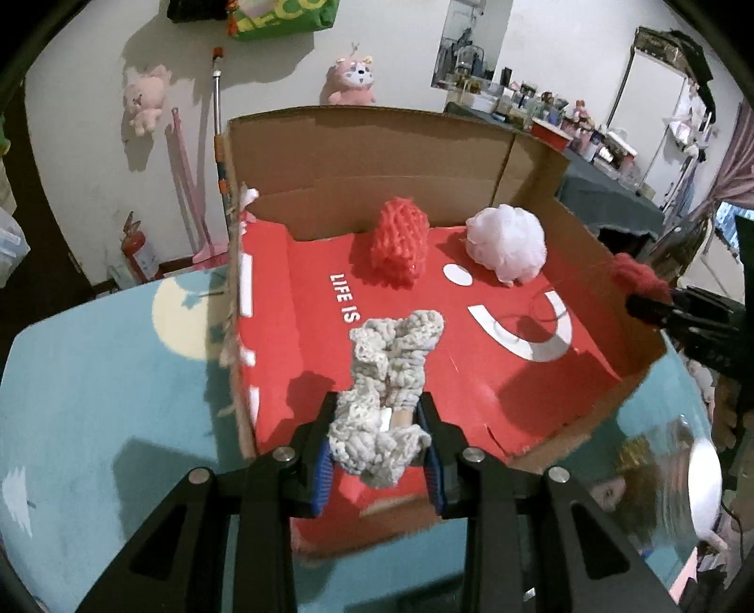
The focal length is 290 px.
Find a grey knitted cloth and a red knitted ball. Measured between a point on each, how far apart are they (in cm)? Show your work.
Grey knitted cloth: at (391, 350), depth: about 11.9 cm
Red knitted ball: at (399, 247), depth: about 22.7 cm
Gap across the image: about 7.4 cm
Depth gap = 22.7 - 11.9 = 10.8 cm
Total distance = sqrt(gap across the image^2 + depth gap^2) = sqrt(7.4^2 + 10.8^2) = 13.1 cm
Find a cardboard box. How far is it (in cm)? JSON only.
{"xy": [325, 169], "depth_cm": 22.4}
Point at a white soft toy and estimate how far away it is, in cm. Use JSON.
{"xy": [504, 237], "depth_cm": 25.1}
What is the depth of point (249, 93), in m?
0.693
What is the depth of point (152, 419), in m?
0.158
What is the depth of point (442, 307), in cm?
25.1
